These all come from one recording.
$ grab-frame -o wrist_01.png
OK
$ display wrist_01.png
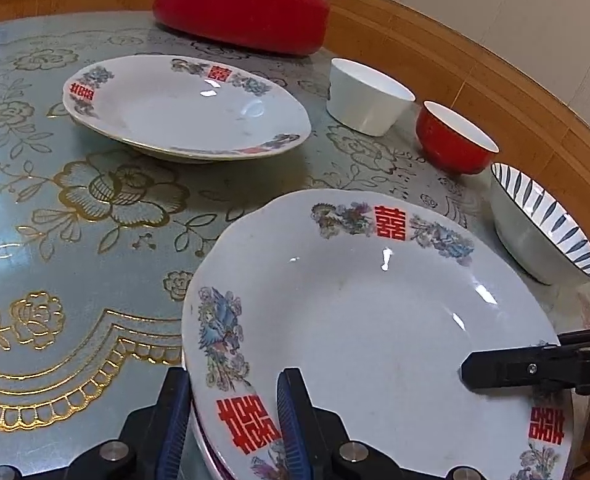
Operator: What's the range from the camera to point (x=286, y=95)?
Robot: 13.5 inches
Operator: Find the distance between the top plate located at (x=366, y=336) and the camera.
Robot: 7.4 inches
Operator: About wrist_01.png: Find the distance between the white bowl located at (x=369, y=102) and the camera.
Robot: 15.9 inches
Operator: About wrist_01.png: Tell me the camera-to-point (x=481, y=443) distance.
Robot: 5.9 inches
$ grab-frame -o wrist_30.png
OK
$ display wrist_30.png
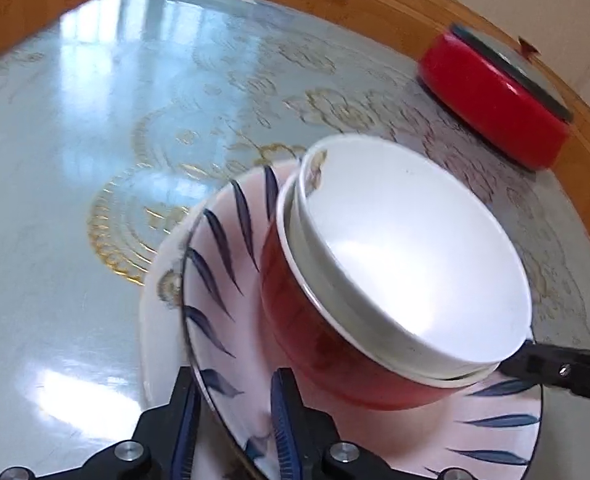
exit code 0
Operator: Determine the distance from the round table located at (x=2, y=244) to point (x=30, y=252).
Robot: 0.7 inches
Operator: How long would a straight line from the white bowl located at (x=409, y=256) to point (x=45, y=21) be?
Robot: 69.4 inches
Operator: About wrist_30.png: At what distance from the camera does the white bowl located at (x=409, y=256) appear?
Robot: 7.0 inches
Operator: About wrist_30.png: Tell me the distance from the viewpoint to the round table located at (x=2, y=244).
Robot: 6.3 inches
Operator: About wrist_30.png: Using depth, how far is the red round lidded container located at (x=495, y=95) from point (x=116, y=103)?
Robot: 21.9 inches
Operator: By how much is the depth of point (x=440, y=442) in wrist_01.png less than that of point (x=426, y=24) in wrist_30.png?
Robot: 43.2 inches
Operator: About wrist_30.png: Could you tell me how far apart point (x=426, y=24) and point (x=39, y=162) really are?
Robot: 58.2 inches
